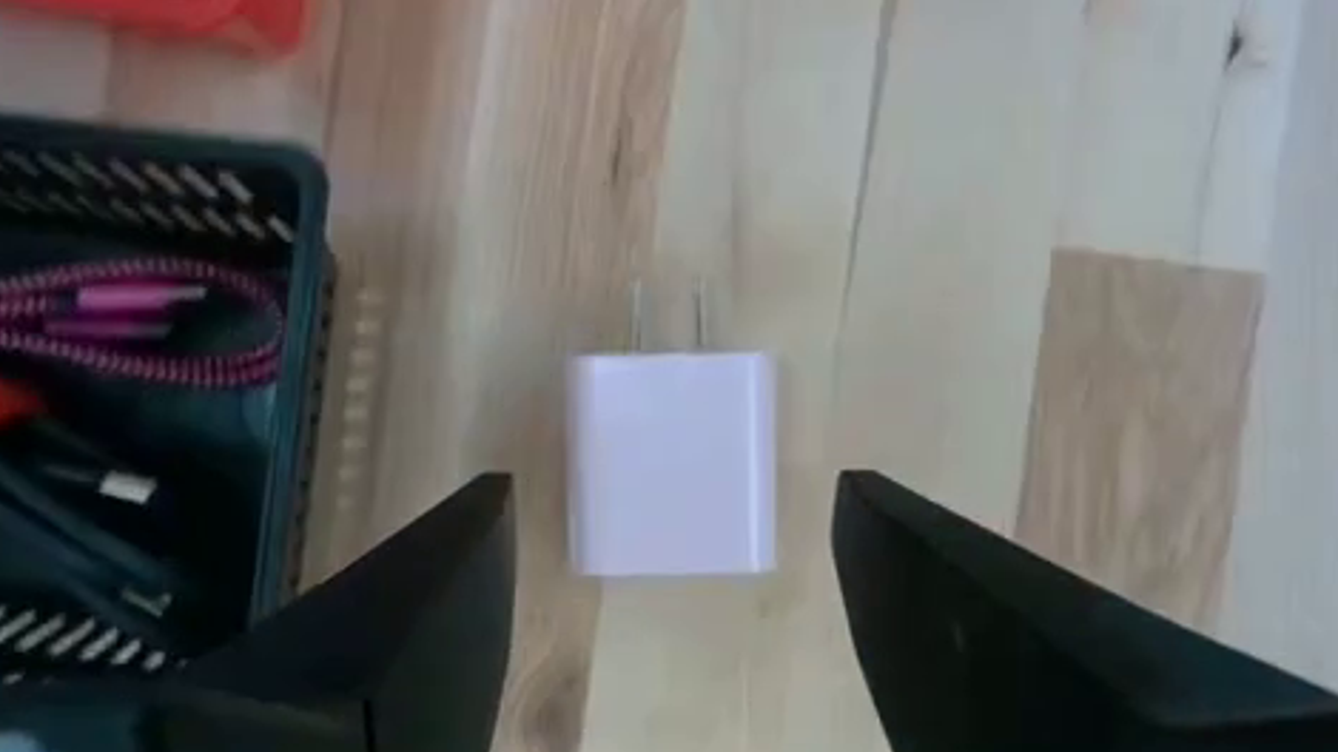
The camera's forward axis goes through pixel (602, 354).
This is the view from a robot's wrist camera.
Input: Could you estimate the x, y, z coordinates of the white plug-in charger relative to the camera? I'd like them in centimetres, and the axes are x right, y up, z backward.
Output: (1.4, -1.6, -17.5)
